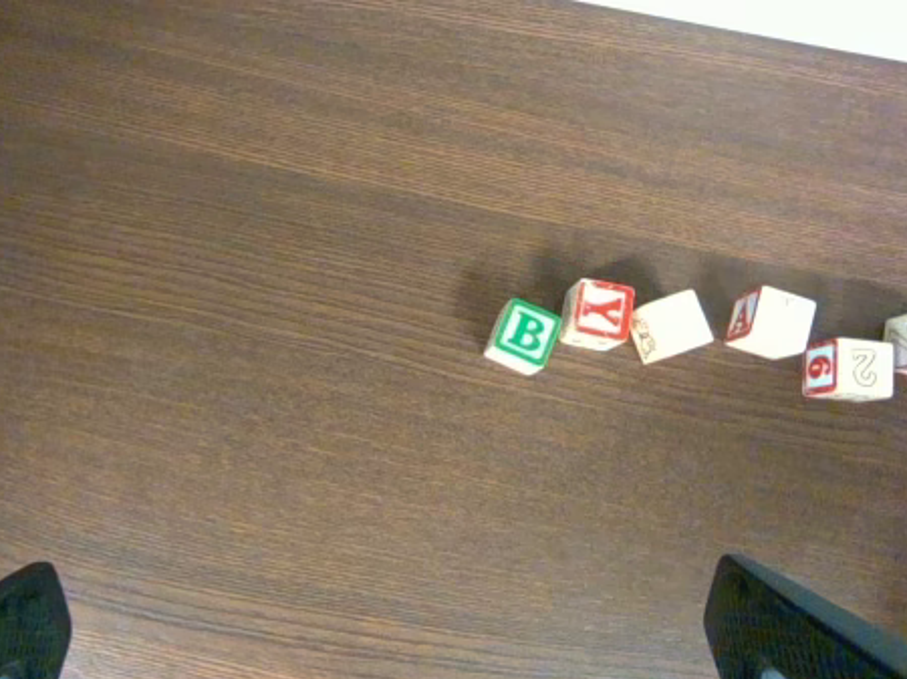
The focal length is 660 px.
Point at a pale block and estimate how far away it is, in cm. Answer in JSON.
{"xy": [670, 325], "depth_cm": 35.1}
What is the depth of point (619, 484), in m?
0.369
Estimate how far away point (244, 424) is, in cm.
37.2
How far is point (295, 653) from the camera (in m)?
0.354
